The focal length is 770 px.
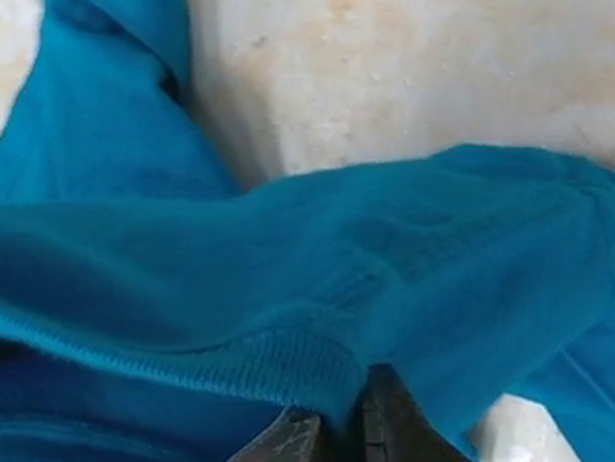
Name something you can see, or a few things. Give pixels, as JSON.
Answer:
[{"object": "t-shirt", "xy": [336, 254]}]

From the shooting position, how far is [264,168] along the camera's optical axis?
13.39 inches

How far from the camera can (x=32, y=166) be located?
39.2 centimetres

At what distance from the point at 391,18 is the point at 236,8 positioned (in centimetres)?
7.5

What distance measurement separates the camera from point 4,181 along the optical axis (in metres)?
0.405

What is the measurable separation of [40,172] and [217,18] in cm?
11.7

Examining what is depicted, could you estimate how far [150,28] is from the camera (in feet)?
1.100

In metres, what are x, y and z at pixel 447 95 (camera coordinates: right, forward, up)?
(0.054, 0.296, 0.052)

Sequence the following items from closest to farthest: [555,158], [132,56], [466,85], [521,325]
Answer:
1. [521,325]
2. [555,158]
3. [466,85]
4. [132,56]

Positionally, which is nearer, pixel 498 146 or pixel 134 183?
pixel 498 146

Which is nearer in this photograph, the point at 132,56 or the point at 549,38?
the point at 549,38

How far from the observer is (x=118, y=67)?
1.112 feet

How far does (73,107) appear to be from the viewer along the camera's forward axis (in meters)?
0.356

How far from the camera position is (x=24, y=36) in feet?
1.341

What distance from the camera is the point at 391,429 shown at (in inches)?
4.08

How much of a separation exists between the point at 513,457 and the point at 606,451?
0.038m

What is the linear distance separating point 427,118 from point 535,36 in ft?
0.167

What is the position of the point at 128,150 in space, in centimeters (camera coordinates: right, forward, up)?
(-7.8, 34.7, 3.5)
